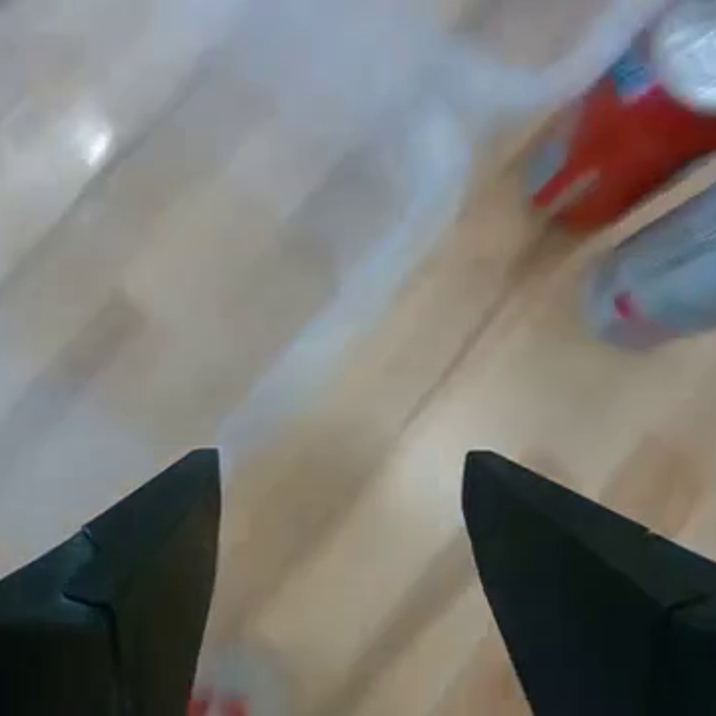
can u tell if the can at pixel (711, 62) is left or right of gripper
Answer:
right
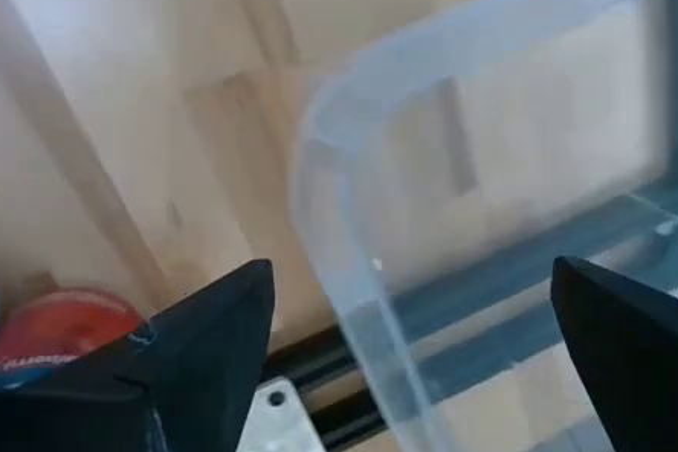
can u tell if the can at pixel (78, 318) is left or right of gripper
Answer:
left
